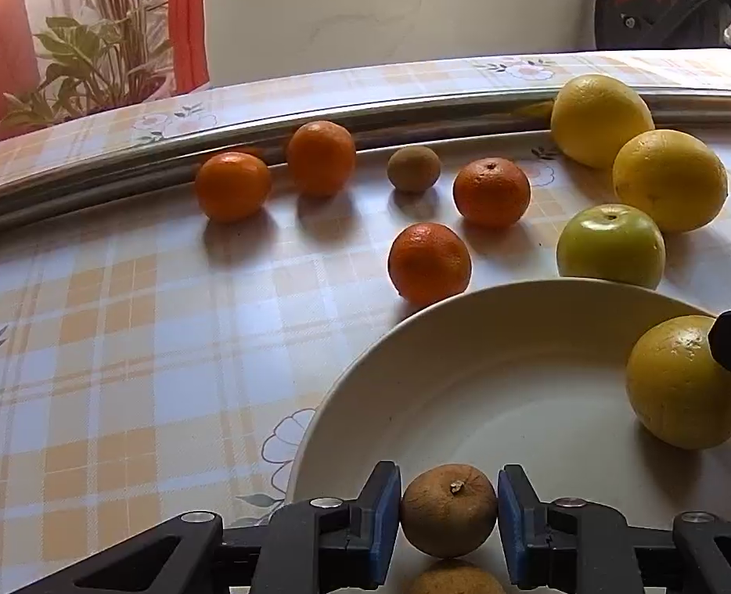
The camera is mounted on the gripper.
I'm wondering how far the surface at 296,242 is from the surface at 618,31. -> 131.1 cm
What's the depth to the surface at 101,460? -> 19.9 cm
Find which of the surface at 669,90 and the surface at 729,271 lies farther from the camera. -> the surface at 669,90
Depth of the surface at 282,131 from the viewer? -> 32.0 cm
How far off is the surface at 664,9 from whoever took this picture? -> 106.2 cm
